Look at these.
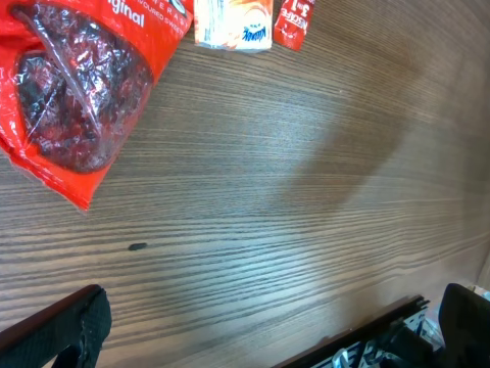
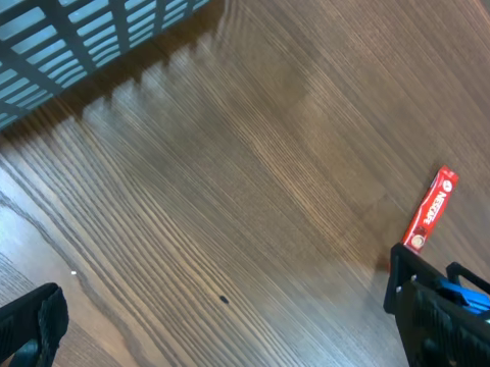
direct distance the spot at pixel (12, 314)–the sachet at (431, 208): 18.6 inches
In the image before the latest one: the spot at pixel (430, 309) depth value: 28.0 inches
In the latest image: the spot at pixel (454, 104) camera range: 18.0 inches
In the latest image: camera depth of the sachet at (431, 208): 17.4 inches
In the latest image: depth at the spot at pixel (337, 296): 16.5 inches
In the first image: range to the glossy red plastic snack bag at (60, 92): 6.1 inches
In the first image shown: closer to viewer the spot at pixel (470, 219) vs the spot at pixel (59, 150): The spot at pixel (59, 150)
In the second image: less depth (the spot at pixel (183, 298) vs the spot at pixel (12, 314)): The spot at pixel (12, 314)
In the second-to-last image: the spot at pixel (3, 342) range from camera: 2.6 inches
